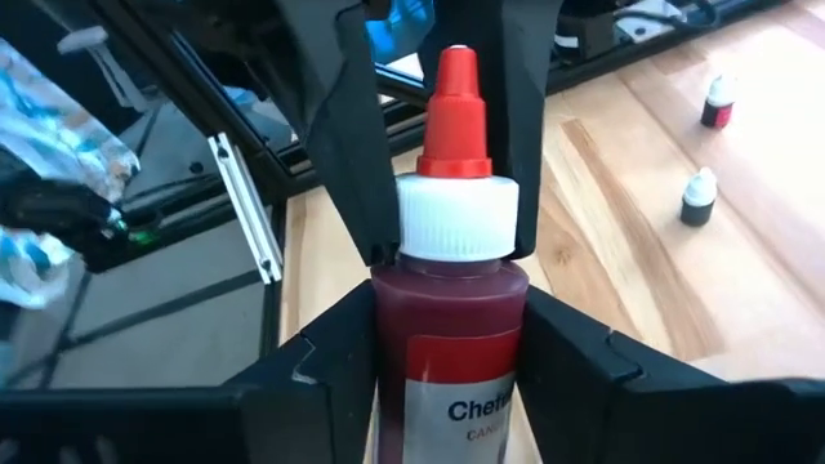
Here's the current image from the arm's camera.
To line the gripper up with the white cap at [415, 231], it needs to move 1.0 centimeters to the left.
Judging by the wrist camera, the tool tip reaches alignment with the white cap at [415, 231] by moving up.
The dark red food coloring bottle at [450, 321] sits 2.9 centimeters from the gripper's fingertips.
